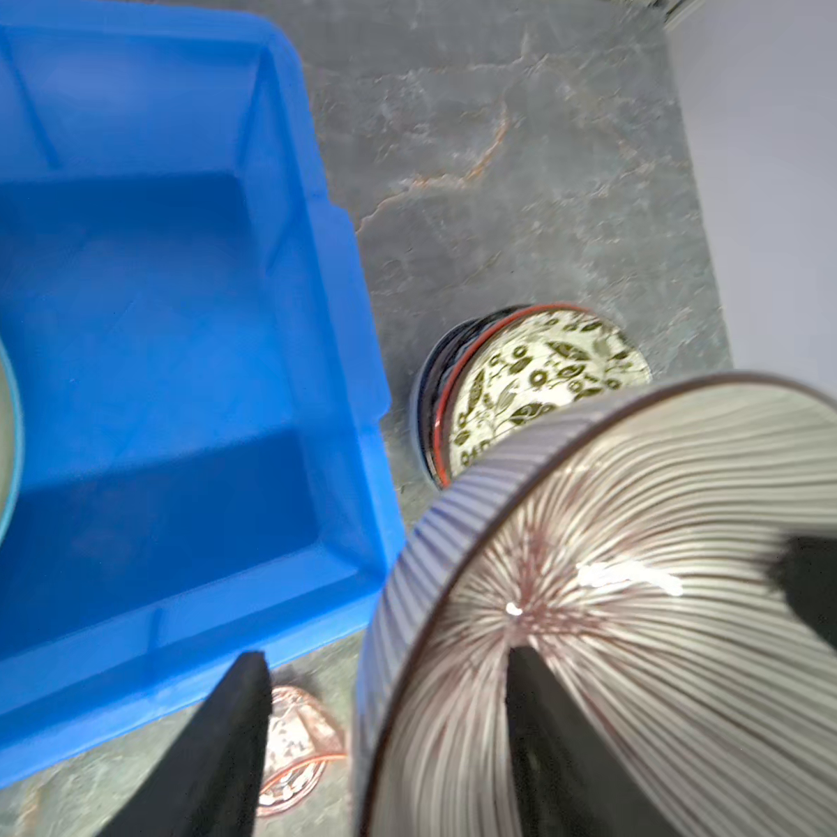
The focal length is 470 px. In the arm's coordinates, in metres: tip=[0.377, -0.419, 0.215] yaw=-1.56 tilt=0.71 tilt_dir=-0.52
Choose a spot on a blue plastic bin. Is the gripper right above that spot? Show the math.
Blue plastic bin: pixel (88, 144)
Spot straight below the gripper: (242, 551)
Gap right in the picture ≈ -0.083 m
Gap up in the picture ≈ 0.189 m
Picture right, in the arm's axes = (cos(yaw), sin(yaw)) = (cos(-1.56), sin(-1.56)) = (0.011, -1.000)
Picture up, in the arm's axes = (-sin(yaw), cos(yaw)) = (1.000, 0.011)
Move = gap right × picture right + gap up × picture up = -0.083 × (0.011, -1.000) + 0.189 × (1.000, 0.011) = (0.188, 0.085) m
Goal = tip + move = (0.377, -0.419) + (0.188, 0.085) = (0.565, -0.334) m
Length of the move = √(0.188² + 0.085²) = 0.206 m
Lined up (within 0.02 m)? 0.206 ≥ 0.02, so no
